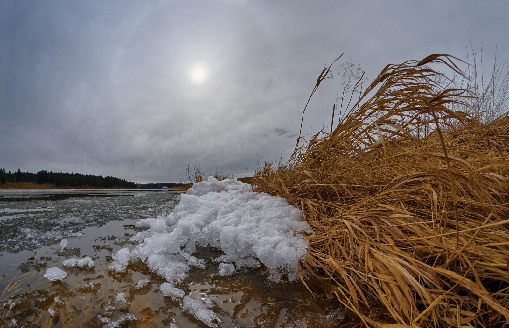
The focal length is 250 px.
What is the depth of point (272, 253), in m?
0.854
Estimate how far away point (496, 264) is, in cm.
56.5
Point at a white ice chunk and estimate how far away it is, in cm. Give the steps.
Pixel: (223, 231)
Endpoints: (116, 255), (309, 227)
Size in pixels = √((309 - 116)² + (255 - 227)²) = 195 px
Real size ≈ 80.0 cm
Distance = focal length · real size / size in pixels = 250 · 80.0 / 195 = 102.6 cm
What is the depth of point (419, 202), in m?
0.841
